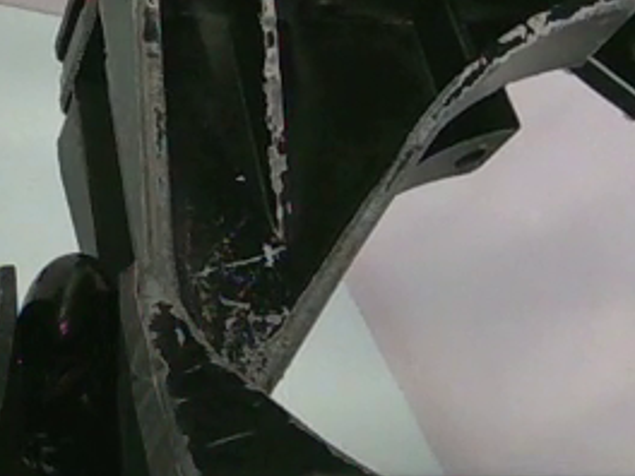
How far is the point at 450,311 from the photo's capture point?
0.74 metres

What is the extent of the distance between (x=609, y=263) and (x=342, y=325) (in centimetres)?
18.6

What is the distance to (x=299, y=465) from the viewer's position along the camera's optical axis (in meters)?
0.08

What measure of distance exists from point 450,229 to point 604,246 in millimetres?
107

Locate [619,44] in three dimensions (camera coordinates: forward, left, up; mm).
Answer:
(258, -67, 45)

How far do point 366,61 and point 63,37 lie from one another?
67 millimetres

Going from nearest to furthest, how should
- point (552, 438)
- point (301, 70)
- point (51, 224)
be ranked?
point (301, 70) < point (51, 224) < point (552, 438)

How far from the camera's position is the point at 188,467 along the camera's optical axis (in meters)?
0.08

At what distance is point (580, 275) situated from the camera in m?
0.68

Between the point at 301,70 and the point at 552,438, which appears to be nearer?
the point at 301,70

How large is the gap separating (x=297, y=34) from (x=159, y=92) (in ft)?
0.10

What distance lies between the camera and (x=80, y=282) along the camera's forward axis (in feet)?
0.48

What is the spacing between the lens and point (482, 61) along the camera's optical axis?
195mm

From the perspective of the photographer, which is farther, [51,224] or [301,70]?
[51,224]

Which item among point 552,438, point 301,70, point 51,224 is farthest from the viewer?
point 552,438

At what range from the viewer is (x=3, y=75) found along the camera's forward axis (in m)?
0.69

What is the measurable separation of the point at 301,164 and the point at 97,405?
57 mm

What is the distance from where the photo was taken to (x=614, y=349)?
0.66 metres

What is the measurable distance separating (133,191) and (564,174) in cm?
55.2

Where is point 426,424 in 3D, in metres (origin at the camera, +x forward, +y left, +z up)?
(0.744, -0.068, -0.125)

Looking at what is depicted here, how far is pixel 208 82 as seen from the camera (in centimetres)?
17.5

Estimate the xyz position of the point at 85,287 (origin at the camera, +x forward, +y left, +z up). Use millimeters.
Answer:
(146, 33, -7)
